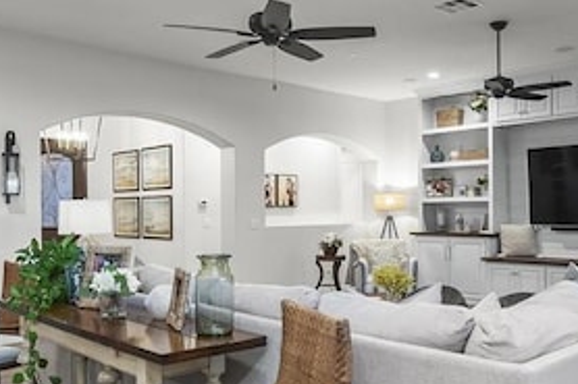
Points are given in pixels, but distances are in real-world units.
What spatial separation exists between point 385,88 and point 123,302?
19.6 ft

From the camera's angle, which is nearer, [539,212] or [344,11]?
[344,11]

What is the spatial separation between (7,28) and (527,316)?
524 cm

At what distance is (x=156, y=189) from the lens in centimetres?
902

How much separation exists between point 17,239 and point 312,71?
352 centimetres

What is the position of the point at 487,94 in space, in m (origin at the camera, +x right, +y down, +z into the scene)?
(1.82, -0.88, 6.02)

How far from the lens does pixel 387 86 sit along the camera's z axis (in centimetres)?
818

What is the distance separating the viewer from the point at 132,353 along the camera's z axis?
90.2 inches

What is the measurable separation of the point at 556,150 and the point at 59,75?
5.17 m

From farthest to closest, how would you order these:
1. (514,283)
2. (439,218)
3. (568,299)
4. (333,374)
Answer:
1. (439,218)
2. (514,283)
3. (568,299)
4. (333,374)

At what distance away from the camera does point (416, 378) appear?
1.92 metres

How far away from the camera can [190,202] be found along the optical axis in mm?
8459

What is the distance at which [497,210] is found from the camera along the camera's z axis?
7795mm

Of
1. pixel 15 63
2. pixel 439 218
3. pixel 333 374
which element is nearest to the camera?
pixel 333 374

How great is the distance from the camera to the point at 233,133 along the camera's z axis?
752 centimetres

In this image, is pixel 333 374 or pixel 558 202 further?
pixel 558 202

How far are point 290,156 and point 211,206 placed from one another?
1.62 m

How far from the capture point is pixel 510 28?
226 inches

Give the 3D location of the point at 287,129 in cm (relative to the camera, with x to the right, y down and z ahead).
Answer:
(0, -74, 807)

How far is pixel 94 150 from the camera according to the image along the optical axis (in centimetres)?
1001

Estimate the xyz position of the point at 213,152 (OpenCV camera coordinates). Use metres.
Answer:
(-0.90, -0.46, 8.11)

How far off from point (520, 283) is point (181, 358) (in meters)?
5.75
